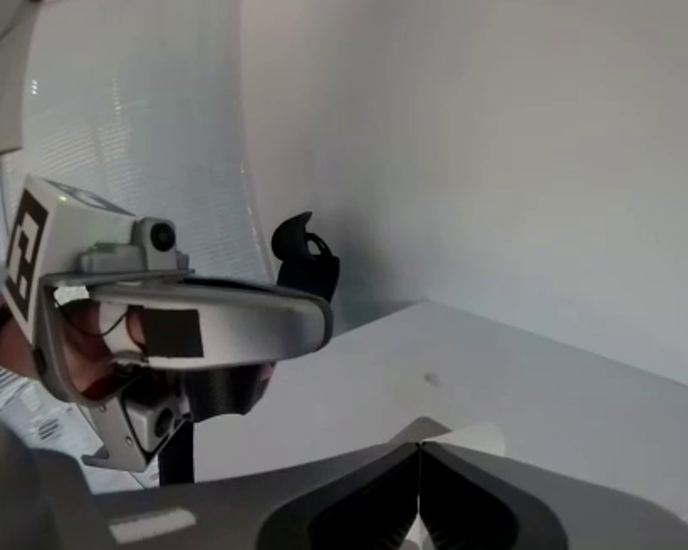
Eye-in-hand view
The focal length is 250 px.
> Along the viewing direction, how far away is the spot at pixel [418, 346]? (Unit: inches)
18.6 in
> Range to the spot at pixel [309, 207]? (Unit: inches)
46.4 in
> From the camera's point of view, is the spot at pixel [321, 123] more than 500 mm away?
Yes
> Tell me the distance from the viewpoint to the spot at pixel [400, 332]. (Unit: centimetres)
54.0 cm
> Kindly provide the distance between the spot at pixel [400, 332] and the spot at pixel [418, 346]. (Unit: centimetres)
7.3 cm
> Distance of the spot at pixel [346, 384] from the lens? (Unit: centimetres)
41.1 cm
